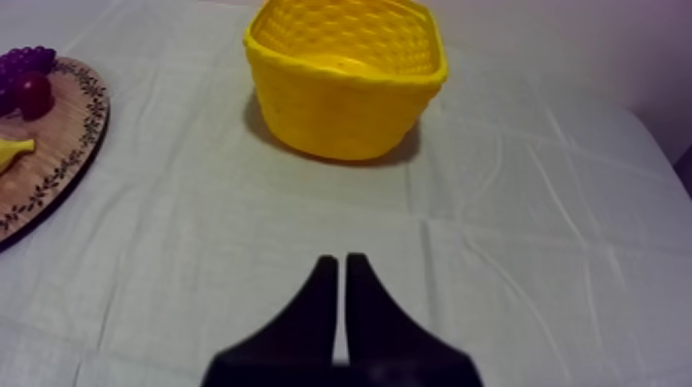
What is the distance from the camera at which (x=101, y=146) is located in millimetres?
323

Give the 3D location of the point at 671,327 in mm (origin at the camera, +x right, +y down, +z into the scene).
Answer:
(355, 150, 331)

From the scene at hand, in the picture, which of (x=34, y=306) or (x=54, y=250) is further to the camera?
(x=54, y=250)

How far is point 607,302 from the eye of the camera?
0.336 m

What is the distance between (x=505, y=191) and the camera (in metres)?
0.406

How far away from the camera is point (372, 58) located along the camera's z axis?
0.490 meters

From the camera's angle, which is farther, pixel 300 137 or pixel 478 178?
pixel 478 178

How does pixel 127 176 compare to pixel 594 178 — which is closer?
pixel 127 176

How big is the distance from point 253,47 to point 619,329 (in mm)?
420

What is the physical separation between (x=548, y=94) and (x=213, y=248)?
0.567 metres

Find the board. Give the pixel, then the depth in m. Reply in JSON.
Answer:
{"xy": [58, 154], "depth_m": 0.293}

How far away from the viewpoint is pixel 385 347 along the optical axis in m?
0.077

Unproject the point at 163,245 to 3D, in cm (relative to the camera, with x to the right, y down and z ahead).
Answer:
(-14.8, 3.8, 27.7)

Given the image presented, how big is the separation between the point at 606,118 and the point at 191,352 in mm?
714

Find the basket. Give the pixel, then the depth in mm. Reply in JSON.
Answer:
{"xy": [346, 76], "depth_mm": 288}

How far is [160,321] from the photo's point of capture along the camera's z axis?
23.9 centimetres

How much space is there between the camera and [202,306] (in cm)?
25.5

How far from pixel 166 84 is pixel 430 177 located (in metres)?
0.306

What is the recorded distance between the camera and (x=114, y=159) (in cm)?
31.8
